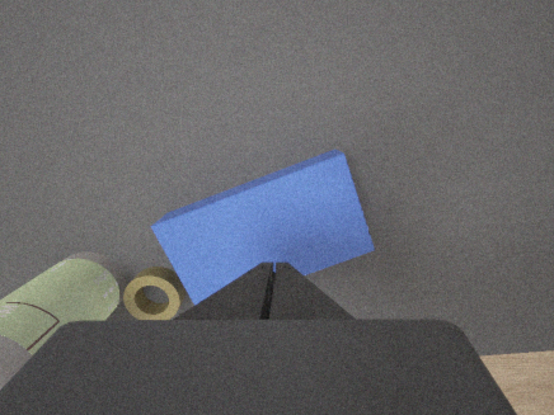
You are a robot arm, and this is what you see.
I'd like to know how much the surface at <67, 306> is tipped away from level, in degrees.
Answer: Roughly 90 degrees.
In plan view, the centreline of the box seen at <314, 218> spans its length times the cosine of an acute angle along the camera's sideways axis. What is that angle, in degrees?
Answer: Roughly 21 degrees.
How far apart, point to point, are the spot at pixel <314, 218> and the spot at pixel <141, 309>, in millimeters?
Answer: Roughly 191 millimeters.
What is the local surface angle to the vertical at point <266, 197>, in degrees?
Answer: Roughly 90 degrees.
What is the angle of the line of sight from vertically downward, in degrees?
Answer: Roughly 16 degrees.
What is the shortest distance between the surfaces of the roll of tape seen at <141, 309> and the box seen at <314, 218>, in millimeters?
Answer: Roughly 19 millimeters.
